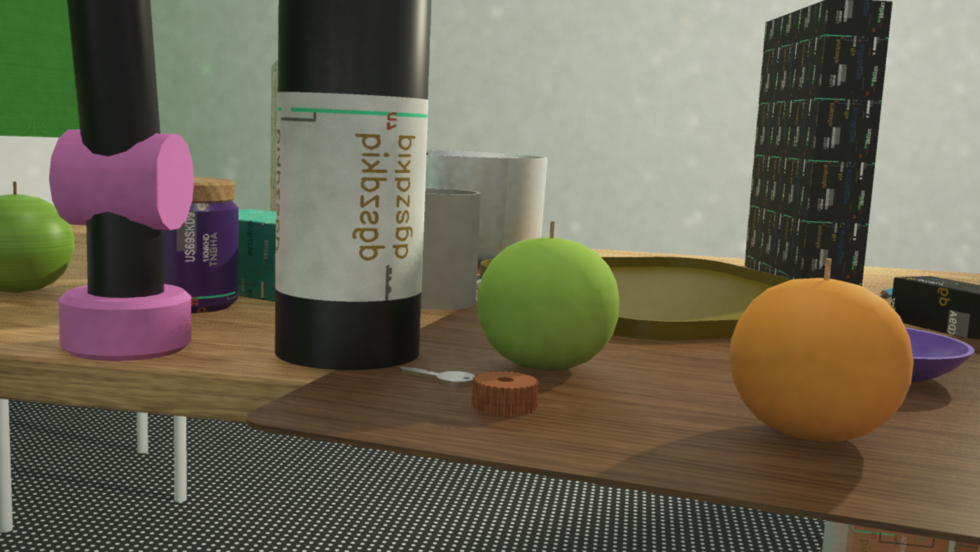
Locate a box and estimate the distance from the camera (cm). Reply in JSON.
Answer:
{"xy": [817, 139], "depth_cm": 87.7}

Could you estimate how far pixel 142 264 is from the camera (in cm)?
55.9

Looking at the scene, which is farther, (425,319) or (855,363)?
(425,319)

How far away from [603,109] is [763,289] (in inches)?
132.28

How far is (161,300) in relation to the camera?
1.831 feet

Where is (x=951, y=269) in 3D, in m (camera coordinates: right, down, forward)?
(1.924, -0.028, 3.949)

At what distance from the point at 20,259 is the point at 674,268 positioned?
24.33 inches

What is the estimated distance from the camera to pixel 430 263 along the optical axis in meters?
0.727

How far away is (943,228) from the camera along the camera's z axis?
12.903 ft

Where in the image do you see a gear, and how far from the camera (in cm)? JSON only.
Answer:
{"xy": [505, 393], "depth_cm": 46.7}

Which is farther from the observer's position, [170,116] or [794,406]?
[170,116]

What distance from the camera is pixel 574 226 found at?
13.952ft

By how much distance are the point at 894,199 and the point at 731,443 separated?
3.873 meters

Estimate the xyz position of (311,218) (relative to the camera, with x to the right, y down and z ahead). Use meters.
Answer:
(-0.100, -0.032, 0.531)

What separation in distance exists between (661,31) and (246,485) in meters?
2.653

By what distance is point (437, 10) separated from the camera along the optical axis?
424.3 centimetres

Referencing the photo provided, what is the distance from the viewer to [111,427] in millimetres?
2798

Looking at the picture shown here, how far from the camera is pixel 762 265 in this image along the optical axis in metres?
1.022
